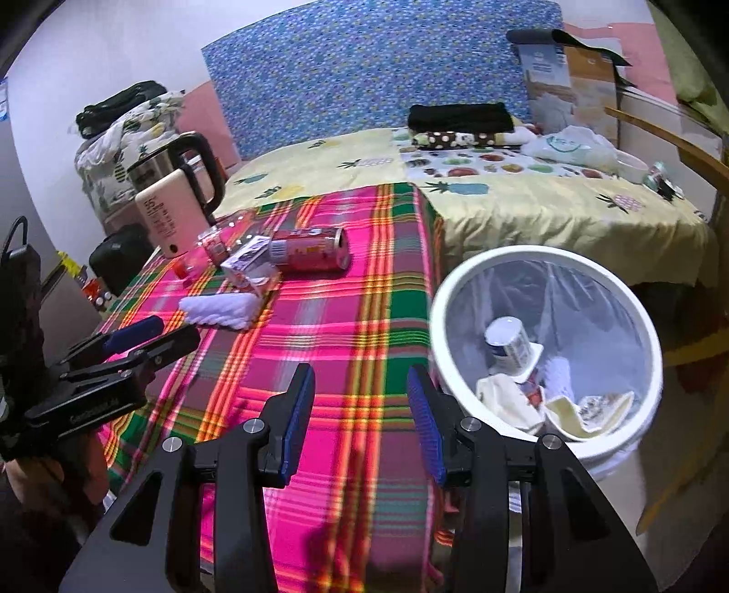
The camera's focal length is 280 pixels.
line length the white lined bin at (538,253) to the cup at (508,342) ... 110 millimetres.
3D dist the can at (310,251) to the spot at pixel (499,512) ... 286 millimetres.
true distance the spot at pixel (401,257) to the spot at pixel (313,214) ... 203 millimetres.
